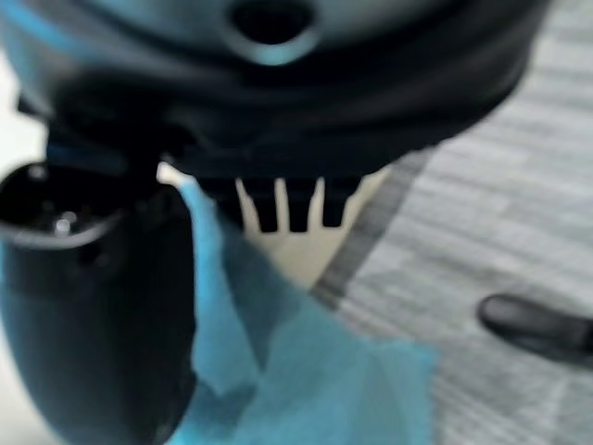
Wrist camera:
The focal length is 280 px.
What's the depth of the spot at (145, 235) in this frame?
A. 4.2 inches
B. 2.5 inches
B. 2.5 inches
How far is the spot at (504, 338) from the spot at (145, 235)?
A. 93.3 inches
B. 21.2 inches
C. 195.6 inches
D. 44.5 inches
B. 21.2 inches
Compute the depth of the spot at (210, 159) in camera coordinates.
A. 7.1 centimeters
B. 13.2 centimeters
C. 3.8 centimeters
A. 7.1 centimeters
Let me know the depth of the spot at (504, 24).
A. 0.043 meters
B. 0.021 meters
A. 0.043 meters
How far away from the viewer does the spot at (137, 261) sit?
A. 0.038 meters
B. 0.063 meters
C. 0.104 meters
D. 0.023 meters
B. 0.063 meters
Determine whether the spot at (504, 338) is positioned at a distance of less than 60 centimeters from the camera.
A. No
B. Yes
B. Yes
